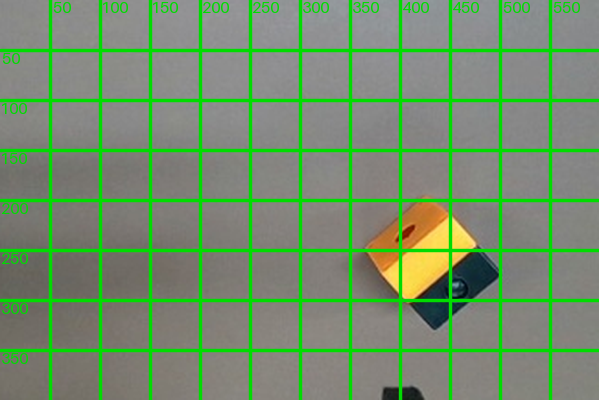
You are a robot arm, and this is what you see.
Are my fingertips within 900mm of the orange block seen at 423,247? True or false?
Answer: True
